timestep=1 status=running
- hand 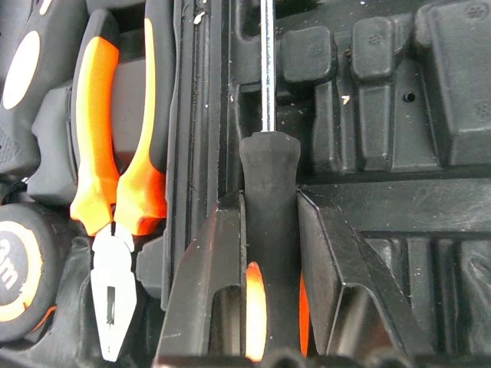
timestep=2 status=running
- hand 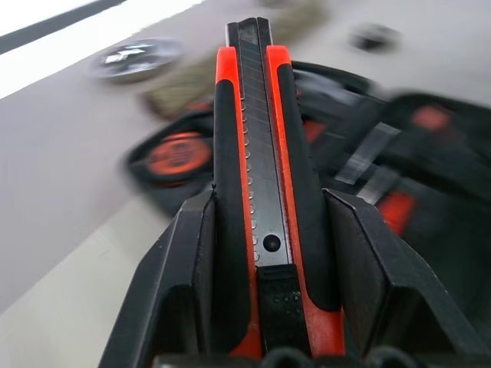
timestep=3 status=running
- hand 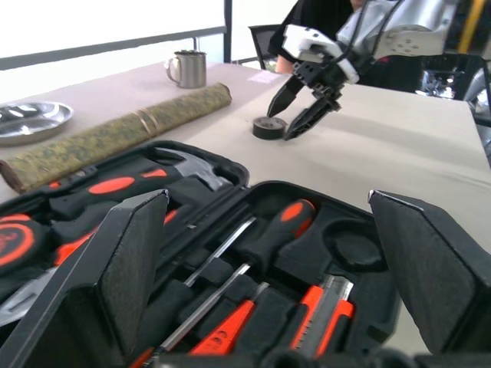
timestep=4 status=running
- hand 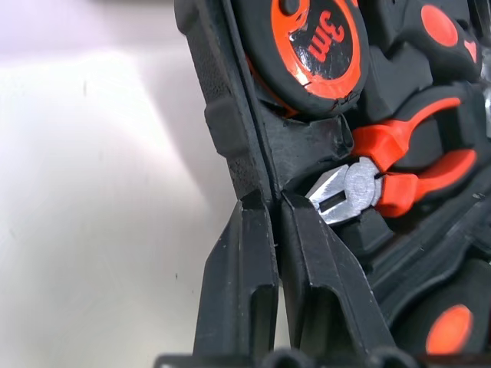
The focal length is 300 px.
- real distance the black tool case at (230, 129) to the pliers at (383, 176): 7 centimeters.
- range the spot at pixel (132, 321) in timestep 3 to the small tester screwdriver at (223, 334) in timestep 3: 11 centimeters.
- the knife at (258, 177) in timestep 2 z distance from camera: 9 centimeters.
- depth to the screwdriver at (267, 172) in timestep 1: 9 centimeters.
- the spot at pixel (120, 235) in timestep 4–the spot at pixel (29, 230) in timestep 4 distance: 4 centimeters.
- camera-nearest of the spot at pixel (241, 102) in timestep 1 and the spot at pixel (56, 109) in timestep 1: The spot at pixel (241, 102) in timestep 1.
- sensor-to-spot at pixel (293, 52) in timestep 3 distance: 36 centimeters.
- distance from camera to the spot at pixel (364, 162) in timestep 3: 39 centimeters.
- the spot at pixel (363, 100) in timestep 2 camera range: 29 centimeters.
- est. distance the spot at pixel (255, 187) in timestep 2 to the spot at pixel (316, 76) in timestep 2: 28 centimeters.
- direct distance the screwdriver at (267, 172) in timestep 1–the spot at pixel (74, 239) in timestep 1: 10 centimeters.
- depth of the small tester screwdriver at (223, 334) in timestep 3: 17 centimeters.
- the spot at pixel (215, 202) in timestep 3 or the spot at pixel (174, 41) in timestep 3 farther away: The spot at pixel (174, 41) in timestep 3.
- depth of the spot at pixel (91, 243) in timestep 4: 14 centimeters.
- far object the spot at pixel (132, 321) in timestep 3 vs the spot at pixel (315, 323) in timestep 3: The spot at pixel (315, 323) in timestep 3.
